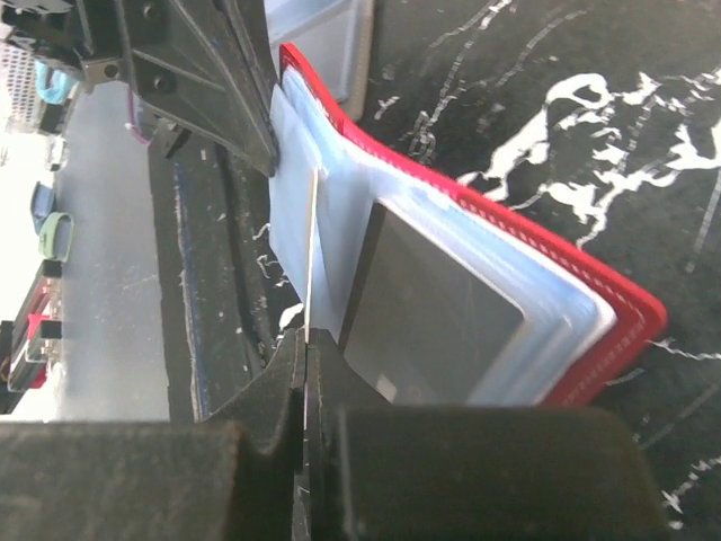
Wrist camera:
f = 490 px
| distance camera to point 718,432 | 0.141m |
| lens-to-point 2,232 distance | 2.099m |
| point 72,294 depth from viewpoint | 0.690m |
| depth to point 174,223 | 0.433m |
